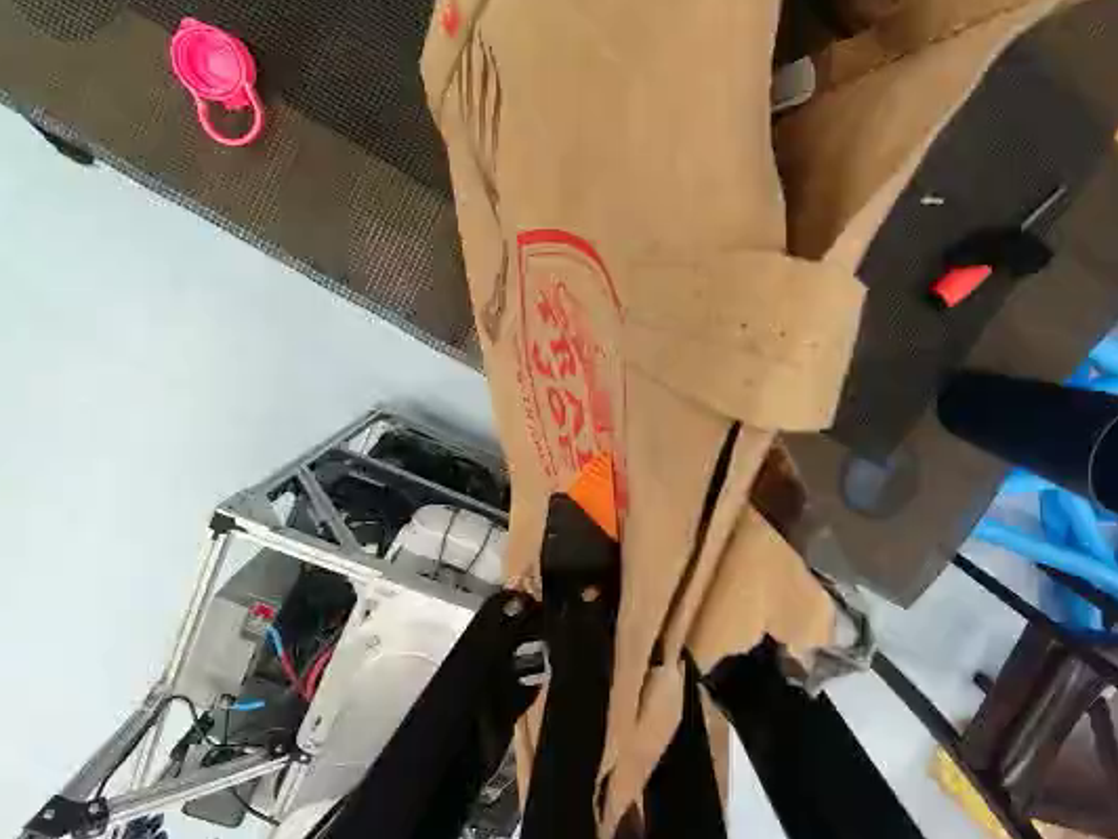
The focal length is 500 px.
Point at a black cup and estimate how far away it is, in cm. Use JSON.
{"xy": [1116, 448], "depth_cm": 39.5}
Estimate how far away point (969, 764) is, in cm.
96.0
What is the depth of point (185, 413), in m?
1.05
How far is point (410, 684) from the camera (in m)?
0.54
